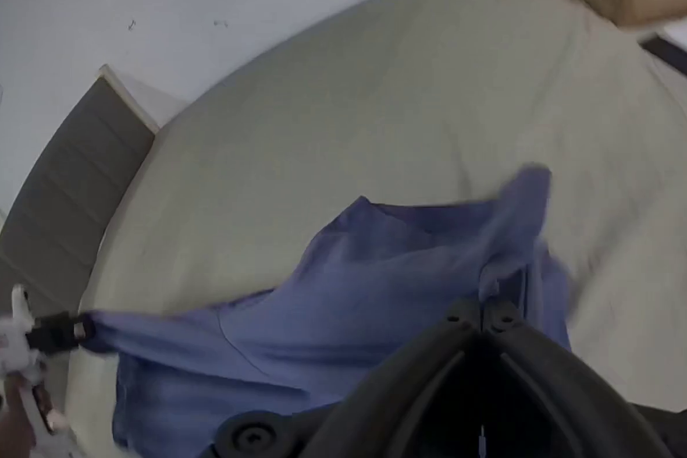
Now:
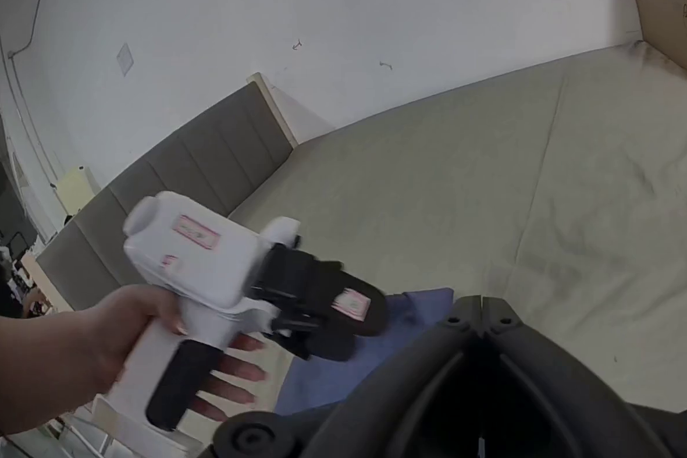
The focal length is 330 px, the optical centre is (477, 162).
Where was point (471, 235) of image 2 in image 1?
[259, 262]
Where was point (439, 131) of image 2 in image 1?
[265, 97]
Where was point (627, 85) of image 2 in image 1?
[481, 7]
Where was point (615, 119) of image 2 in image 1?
[451, 60]
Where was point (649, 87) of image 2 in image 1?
[508, 8]
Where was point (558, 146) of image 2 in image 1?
[371, 110]
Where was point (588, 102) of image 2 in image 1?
[425, 36]
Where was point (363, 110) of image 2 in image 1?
[212, 76]
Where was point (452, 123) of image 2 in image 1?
[279, 84]
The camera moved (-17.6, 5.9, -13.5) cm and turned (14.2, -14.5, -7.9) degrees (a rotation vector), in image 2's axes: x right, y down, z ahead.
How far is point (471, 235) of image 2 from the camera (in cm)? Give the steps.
Match in image 1: (259, 262)
Lens distortion: too large to triangulate
Depth by eye ≈ 46.9 cm
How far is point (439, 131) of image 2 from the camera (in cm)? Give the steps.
Match in image 1: (265, 97)
Lens distortion: too large to triangulate
Depth by eye ≈ 86.7 cm
